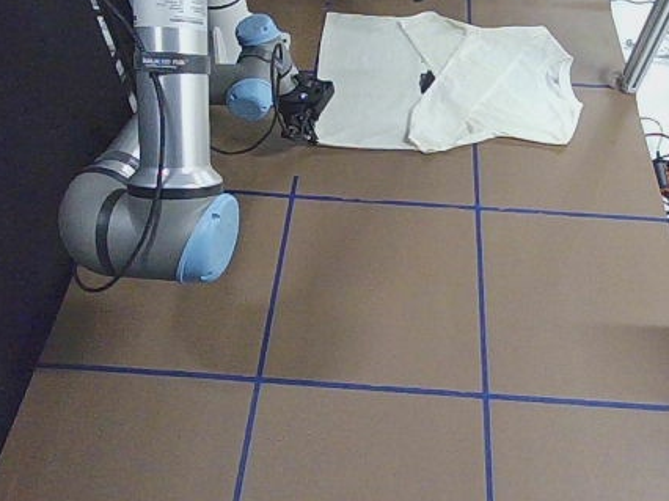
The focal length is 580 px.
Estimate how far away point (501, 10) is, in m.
1.63
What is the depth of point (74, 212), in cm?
72.5
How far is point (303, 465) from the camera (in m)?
0.94
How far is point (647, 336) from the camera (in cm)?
106.9
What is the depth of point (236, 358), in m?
1.04
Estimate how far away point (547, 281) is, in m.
1.14
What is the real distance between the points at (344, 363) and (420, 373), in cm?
13.5
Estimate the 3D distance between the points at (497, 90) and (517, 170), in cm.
25.4
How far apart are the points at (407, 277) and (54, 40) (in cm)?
79.9
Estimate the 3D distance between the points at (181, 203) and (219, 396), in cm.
45.3
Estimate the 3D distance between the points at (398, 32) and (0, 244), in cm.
106.3
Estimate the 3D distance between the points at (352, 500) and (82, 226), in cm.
57.7
